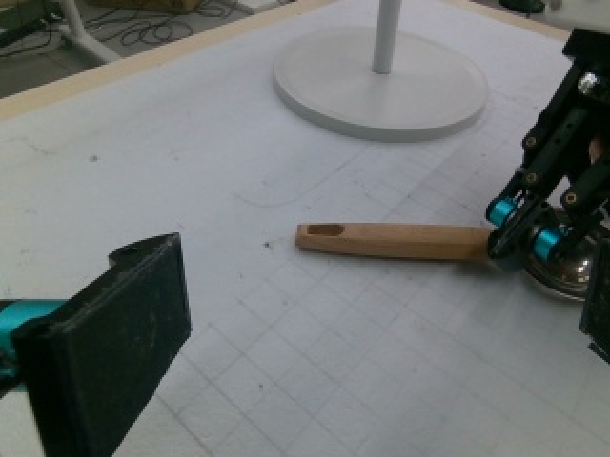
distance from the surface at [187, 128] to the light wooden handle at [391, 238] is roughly 19.7 cm
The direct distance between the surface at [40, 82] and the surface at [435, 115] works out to 166.2 cm.
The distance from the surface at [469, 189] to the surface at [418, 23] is 31.9 cm.
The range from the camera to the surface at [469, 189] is 29.8 cm.
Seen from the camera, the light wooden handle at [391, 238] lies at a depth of 24.5 cm.
